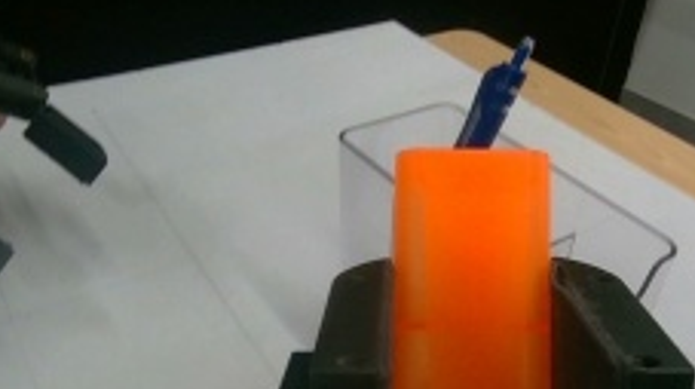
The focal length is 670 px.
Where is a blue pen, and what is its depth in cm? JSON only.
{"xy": [497, 93], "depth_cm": 25.8}
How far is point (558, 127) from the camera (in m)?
0.50
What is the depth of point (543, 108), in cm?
56.6
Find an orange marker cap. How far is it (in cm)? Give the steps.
Location: (469, 252)
Edge pixels: (396, 287), (546, 287)
Size in pixels = 546 − 396 = 150 px
Actual size ≈ 2.2 cm
Distance = focal length × actual size ÷ size in pixels = 670 × 2.2 ÷ 150 = 9.8 cm
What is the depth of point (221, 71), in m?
0.54
